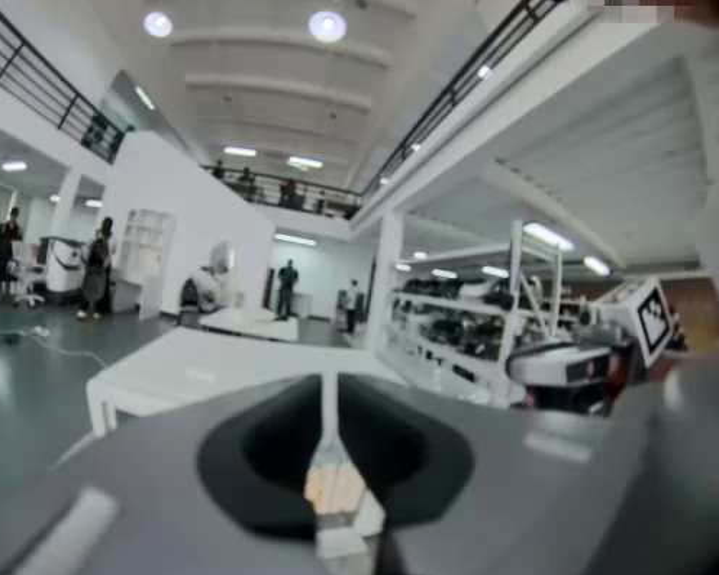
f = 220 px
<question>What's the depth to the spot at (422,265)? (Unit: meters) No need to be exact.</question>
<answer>approx. 2.7 m</answer>
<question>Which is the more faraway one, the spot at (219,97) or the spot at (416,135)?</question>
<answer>the spot at (219,97)</answer>
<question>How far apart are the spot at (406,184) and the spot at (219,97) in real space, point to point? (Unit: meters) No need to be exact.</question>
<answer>approx. 5.7 m</answer>
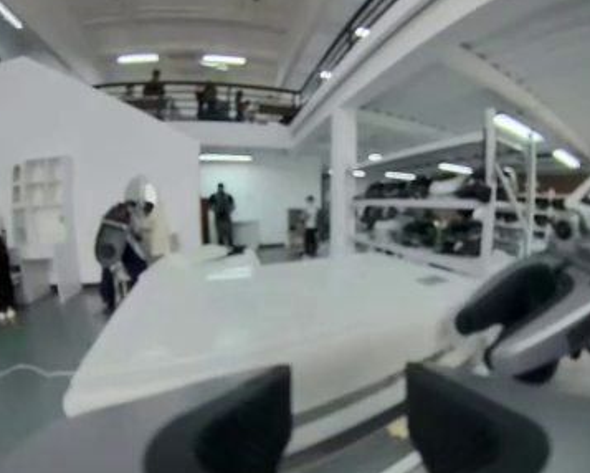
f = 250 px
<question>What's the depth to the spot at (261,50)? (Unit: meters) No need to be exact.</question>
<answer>approx. 5.2 m</answer>
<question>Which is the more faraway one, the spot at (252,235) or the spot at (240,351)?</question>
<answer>the spot at (252,235)</answer>
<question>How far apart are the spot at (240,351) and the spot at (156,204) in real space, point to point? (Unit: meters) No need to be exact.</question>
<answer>approx. 3.6 m</answer>
